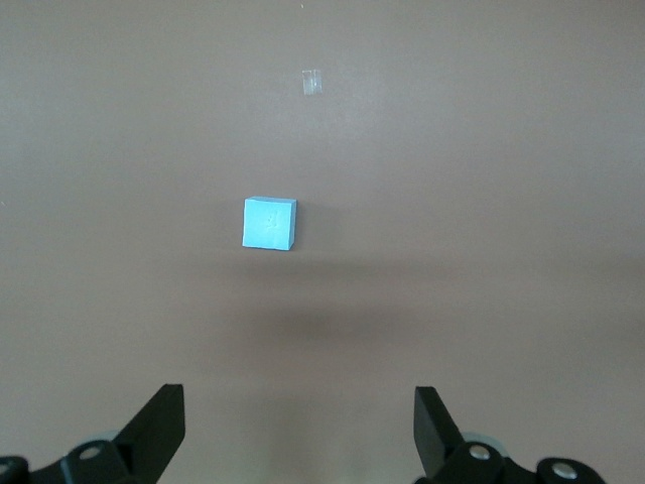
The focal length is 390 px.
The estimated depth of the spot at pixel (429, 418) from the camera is 12.5 centimeters.
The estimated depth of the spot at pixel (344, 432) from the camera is 60.6 centimeters.
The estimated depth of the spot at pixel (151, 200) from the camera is 55.1 centimeters.
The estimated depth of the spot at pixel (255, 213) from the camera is 49.3 centimeters.
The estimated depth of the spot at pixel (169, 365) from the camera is 59.7 centimeters.
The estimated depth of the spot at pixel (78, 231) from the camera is 56.3 centimeters.
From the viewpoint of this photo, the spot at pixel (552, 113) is 51.1 centimeters away.
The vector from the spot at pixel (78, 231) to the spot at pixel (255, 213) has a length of 28.1 centimeters.
